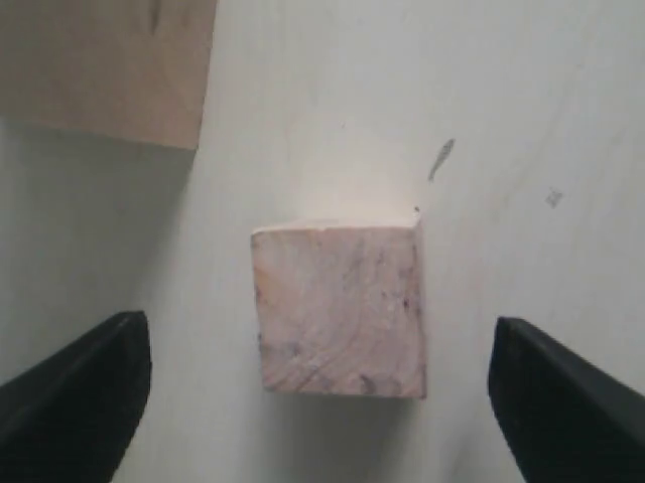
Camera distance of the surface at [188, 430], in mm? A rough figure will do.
The camera is 169 millimetres from the surface at [188, 430].
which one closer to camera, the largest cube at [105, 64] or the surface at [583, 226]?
Closer: the largest cube at [105, 64]
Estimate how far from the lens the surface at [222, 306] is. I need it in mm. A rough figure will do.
Approximately 164 millimetres.
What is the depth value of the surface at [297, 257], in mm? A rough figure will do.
I'd estimate 114 millimetres.
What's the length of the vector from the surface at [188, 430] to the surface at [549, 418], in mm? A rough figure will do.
My estimate is 121 millimetres.
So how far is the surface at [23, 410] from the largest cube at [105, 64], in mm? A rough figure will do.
Estimated: 76 millimetres.
